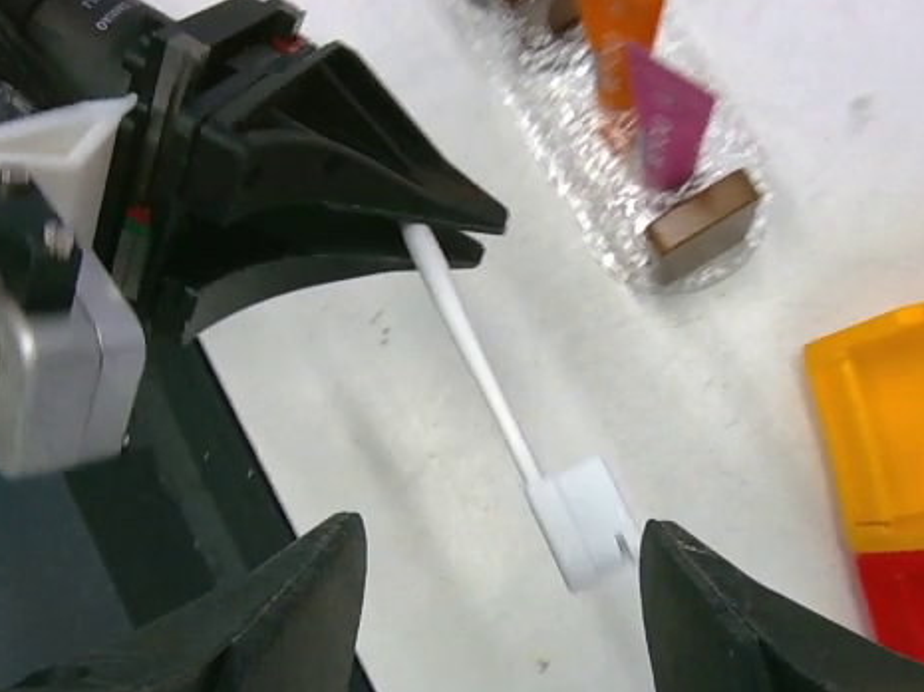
- the pink toothpaste @ (x=674, y=110) left/right from fingers: right by 7 cm
- the orange toothpaste @ (x=622, y=6) L/R: right
- the orange toothpaste @ (x=622, y=6) depth from viewpoint: 34 cm
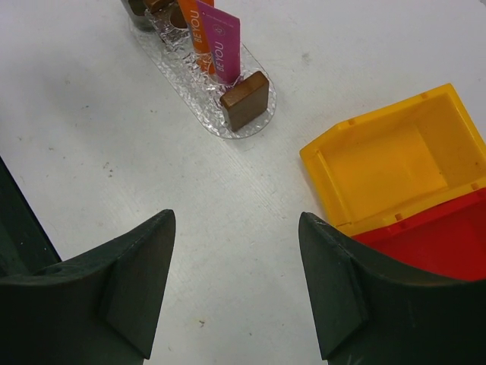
- the pink toothpaste @ (x=222, y=26) L/R: left
- the pink toothpaste @ (x=222, y=26) depth from viewpoint: 28 cm
